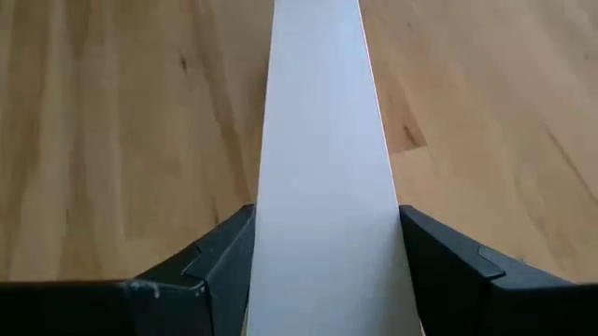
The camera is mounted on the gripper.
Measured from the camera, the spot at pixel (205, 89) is 0.232 metres away.
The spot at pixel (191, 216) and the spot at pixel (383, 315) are 0.150 metres apart.
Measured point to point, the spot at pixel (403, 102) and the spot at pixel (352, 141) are 0.135 metres apart.
